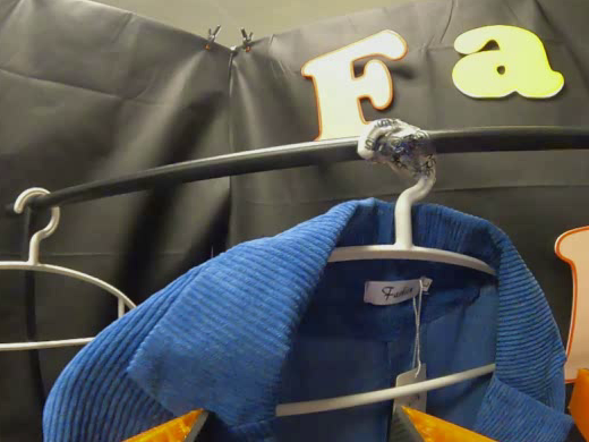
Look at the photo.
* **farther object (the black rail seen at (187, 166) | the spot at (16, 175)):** The spot at (16, 175)
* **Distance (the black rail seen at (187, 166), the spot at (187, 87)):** 70.6 centimetres
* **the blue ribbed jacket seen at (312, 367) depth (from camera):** 18.0 centimetres
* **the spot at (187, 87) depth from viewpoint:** 84.0 centimetres
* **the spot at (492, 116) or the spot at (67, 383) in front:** The spot at (67, 383)
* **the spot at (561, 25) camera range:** 50.8 centimetres
